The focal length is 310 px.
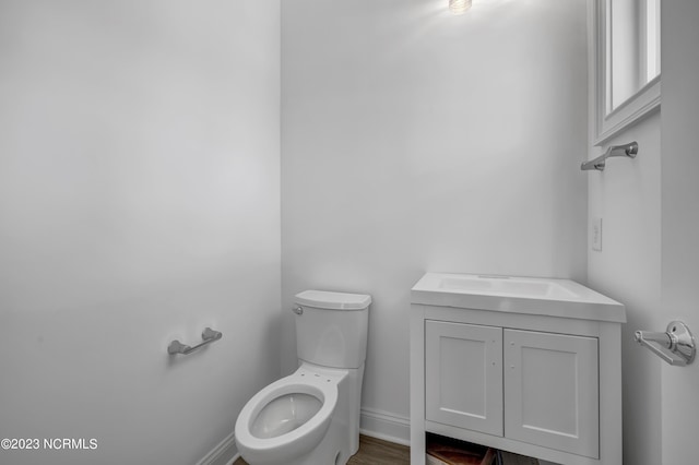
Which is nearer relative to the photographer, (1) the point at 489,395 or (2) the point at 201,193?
(1) the point at 489,395

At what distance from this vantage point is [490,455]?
1.22 m

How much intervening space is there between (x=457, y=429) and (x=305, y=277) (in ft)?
3.65

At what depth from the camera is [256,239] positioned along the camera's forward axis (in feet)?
5.82

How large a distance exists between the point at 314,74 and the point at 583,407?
201cm

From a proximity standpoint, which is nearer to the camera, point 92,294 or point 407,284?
point 92,294

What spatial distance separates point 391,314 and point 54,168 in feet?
4.93

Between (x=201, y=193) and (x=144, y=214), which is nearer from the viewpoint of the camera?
(x=144, y=214)

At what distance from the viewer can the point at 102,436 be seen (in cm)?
104

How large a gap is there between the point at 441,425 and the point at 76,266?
4.51 feet

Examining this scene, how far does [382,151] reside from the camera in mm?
1731

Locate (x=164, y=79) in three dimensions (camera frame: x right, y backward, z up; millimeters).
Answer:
(-742, -1254, 615)

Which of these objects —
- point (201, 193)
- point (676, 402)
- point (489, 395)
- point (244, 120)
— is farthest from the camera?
point (244, 120)

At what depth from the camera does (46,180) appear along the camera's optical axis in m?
0.91

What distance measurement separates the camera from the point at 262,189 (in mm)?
1834

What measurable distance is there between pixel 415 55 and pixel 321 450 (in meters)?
1.94

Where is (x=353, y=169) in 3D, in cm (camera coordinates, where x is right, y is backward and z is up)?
(2, -180, 36)

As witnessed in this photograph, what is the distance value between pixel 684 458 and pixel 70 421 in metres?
1.47

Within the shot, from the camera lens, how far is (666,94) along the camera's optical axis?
1.72ft

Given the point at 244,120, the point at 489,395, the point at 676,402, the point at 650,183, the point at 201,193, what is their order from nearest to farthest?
the point at 676,402 < the point at 650,183 < the point at 489,395 < the point at 201,193 < the point at 244,120

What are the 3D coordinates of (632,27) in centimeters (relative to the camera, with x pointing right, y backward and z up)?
(94, -104, 68)

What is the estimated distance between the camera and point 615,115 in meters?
1.07

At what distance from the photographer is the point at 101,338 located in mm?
1041
